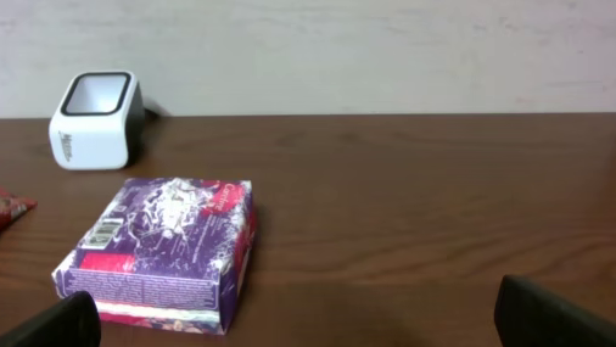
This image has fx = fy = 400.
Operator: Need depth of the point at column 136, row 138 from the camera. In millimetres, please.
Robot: 492 mm
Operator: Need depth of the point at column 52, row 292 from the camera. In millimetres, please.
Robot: 300 mm
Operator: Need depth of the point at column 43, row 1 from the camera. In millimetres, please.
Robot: 504 mm
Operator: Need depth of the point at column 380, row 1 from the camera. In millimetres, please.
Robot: 530 mm
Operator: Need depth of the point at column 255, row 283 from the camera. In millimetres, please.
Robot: 316 mm
